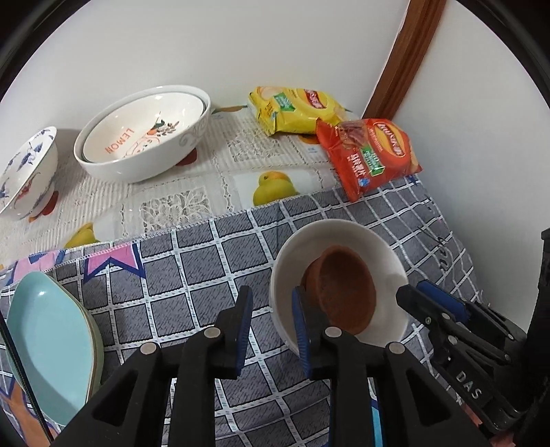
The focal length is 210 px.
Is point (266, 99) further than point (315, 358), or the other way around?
point (266, 99)

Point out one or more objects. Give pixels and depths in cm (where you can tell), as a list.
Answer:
- red chip bag (367,154): 24.6 cm
- yellow chip bag (295,110): 27.6 cm
- white bowl (381,248): 17.3 cm
- blue-patterned bowl (24,175)
- small brown dish (347,292): 16.0 cm

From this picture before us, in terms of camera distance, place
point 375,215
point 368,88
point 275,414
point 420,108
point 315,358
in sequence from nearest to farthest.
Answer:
point 315,358, point 275,414, point 375,215, point 420,108, point 368,88

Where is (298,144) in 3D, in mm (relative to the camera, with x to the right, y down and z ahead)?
(42, -150, 309)

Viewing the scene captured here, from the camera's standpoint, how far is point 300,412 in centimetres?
14.1

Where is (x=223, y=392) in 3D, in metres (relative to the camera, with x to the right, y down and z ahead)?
(-0.040, 0.127, 0.139)

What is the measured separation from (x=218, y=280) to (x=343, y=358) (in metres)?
0.148

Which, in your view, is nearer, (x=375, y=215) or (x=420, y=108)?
(x=375, y=215)

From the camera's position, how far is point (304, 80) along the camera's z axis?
1.132ft

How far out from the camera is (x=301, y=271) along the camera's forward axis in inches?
6.69

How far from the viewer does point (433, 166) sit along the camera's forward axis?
379mm

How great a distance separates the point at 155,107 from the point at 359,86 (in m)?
0.459

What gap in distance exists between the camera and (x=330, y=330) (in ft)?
0.255

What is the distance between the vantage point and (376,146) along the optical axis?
0.254m

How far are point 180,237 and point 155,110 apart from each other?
0.768 ft

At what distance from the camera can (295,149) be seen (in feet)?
0.987

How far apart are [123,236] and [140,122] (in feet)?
0.668

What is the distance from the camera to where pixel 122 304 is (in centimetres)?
16.0
